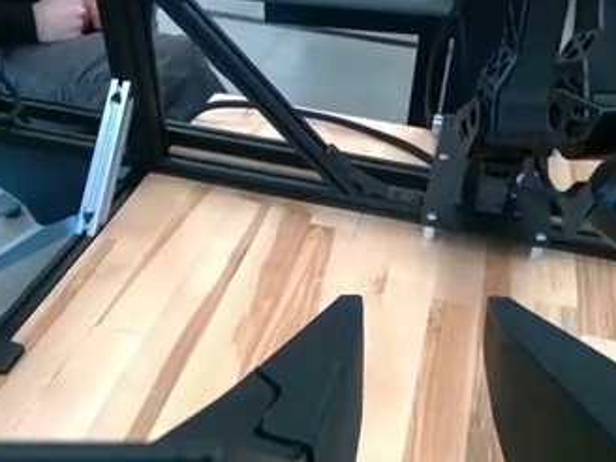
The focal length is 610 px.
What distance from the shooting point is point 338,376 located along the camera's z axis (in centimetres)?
7.5

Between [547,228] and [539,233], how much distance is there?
0.034ft

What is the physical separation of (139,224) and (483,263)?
1.101ft

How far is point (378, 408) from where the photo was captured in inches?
18.04

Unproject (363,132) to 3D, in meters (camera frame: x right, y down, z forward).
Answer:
(0.069, -0.120, 0.736)

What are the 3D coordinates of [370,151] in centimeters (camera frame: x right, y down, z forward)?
(7.5, -9.3, 70.4)

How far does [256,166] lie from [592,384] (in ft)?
2.011

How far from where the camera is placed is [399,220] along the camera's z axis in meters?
0.618

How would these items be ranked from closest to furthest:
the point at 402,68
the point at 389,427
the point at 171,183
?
the point at 389,427 < the point at 171,183 < the point at 402,68

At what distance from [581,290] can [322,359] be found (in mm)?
534

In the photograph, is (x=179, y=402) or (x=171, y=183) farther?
(x=171, y=183)

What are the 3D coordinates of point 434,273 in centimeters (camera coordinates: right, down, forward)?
(12.0, 3.9, 56.4)

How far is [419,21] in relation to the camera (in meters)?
0.903

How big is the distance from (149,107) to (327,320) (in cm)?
57.0

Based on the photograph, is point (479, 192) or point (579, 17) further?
point (479, 192)

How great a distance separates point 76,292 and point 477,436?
35.2 centimetres

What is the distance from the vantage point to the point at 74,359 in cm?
49.2

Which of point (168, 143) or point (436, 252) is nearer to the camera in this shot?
point (436, 252)

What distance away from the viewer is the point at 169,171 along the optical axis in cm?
67.1

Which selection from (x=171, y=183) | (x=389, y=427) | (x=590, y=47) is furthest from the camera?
(x=171, y=183)

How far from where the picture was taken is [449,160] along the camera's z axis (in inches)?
25.62

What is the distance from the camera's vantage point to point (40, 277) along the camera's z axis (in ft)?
1.830

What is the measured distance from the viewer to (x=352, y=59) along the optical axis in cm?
276.4
